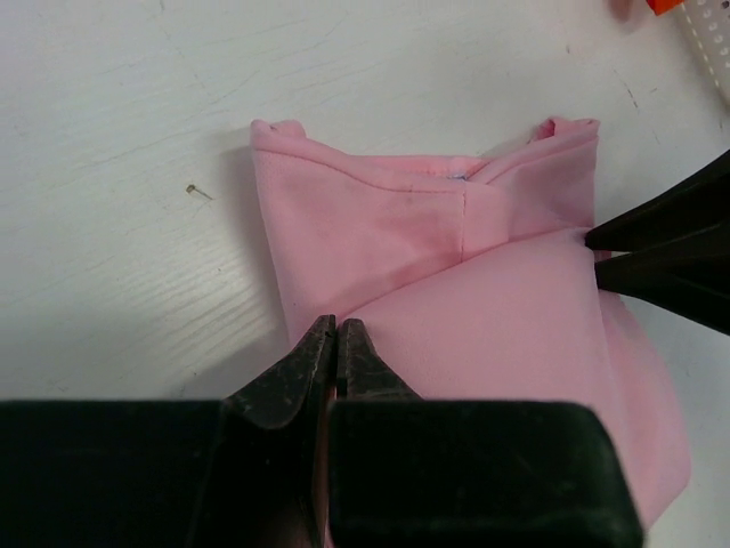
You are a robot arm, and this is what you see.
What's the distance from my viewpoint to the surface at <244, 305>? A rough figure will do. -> 174mm
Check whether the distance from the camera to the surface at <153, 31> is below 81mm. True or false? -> false
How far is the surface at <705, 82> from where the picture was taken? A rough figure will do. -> 375mm
